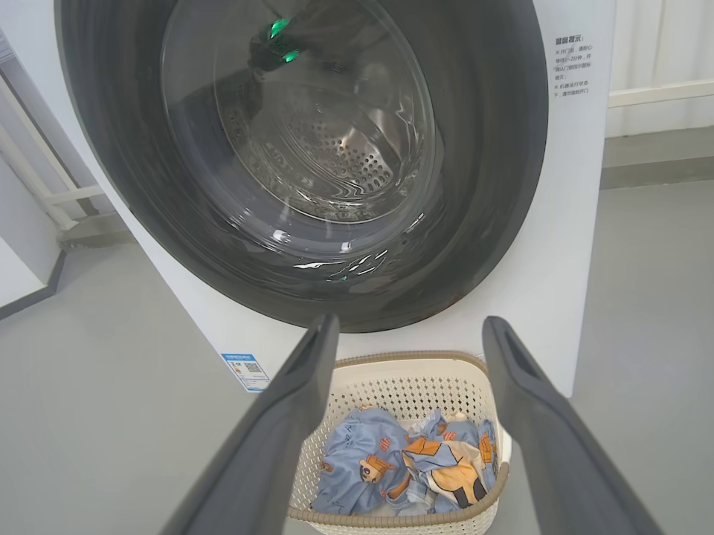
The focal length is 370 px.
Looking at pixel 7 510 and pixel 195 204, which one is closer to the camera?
pixel 195 204

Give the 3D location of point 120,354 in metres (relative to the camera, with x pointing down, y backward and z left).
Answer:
(0.234, -1.018, 0.626)

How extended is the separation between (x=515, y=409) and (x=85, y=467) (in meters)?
0.912

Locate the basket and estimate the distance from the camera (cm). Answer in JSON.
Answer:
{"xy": [408, 386], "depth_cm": 55.0}

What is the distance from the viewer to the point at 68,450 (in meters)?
0.762

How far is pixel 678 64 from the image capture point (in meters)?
0.961

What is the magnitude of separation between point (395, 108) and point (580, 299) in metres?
0.301

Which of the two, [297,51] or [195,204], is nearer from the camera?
[297,51]

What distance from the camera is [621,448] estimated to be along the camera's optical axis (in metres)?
0.446

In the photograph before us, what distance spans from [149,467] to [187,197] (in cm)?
51.7

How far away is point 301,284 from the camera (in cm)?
47.1

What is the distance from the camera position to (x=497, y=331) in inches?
3.58

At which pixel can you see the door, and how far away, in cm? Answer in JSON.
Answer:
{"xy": [504, 186], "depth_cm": 31.4}

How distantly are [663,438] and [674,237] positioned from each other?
0.562 meters

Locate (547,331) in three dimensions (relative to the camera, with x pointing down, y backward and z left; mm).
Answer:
(83, -447, -245)

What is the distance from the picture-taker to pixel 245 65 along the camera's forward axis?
39.7 cm

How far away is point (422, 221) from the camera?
39.5 centimetres

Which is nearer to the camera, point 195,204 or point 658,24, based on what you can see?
point 195,204

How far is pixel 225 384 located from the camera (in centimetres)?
79.4
